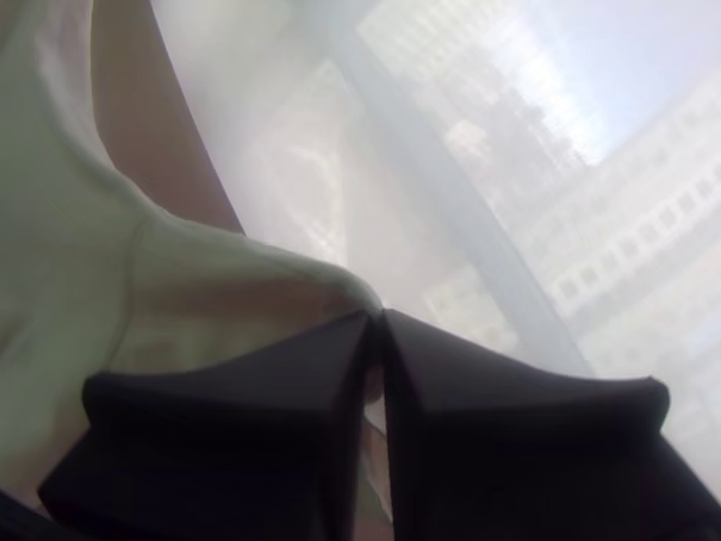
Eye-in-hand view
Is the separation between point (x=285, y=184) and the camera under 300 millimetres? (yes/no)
No
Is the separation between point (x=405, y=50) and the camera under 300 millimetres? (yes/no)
No
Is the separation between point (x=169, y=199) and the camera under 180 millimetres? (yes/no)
No
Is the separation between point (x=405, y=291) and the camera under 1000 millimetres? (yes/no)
Yes
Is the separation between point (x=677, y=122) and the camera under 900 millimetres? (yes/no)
Yes
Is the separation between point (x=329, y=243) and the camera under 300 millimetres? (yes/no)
No
